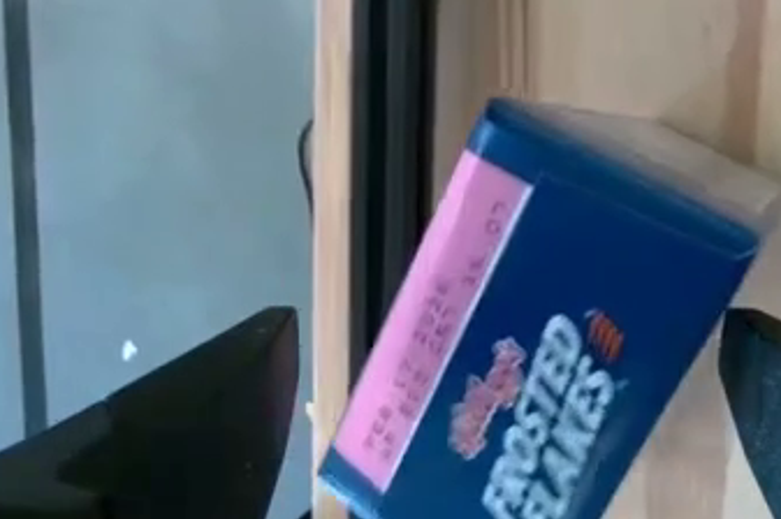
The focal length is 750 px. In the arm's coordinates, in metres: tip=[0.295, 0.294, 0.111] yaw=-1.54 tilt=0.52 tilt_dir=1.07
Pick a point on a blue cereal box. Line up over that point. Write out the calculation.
Blue cereal box: at (599, 221)
Spot straight below the gripper: (522, 345)
Offset right in the picture ≈ 0.012 m
Offset up in the picture ≈ 0.019 m
Picture right, in the arm's axes = (cos(yaw), sin(yaw)) = (cos(-1.54), sin(-1.54)) = (0.031, -1.000)
Picture up, in the arm's axes = (-sin(yaw), cos(yaw)) = (1.000, 0.031)
Move = offset right × picture right + offset up × picture up = 0.012 × (0.031, -1.000) + 0.019 × (1.000, 0.031) = (0.019, -0.011) m
Target = tip + move = (0.295, 0.294) + (0.019, -0.011) = (0.314, 0.283) m
Distance to move = √(0.019² + (-0.011)²) = 0.022 m
Lined up before moving (within 0.02 m)? 0.022 ≥ 0.02, so no
